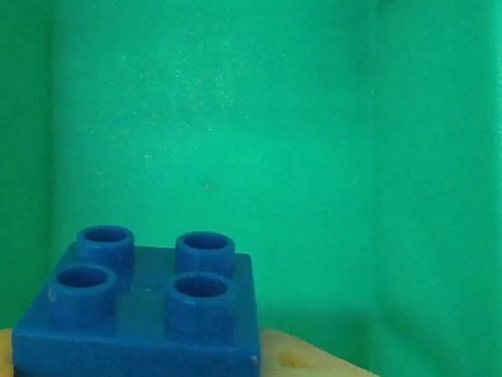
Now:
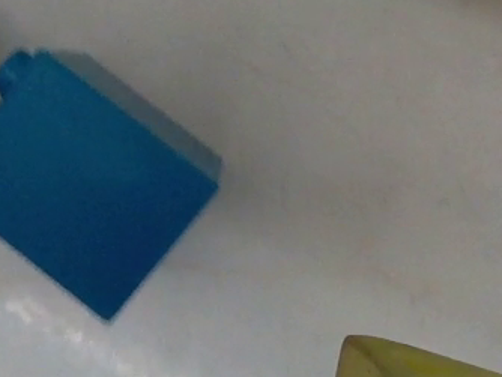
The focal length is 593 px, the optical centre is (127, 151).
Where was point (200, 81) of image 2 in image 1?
out of view
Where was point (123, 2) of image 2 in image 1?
out of view
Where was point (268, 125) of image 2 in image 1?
out of view
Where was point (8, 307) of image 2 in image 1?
out of view
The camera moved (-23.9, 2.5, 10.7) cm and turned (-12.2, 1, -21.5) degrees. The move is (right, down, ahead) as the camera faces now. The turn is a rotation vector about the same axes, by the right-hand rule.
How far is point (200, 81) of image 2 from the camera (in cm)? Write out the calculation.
Same point in image 1: out of view, so can't triangulate
Depth ≈ 12.6 cm
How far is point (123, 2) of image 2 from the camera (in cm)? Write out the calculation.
Same point in image 1: out of view, so can't triangulate
Depth ≈ 12.6 cm
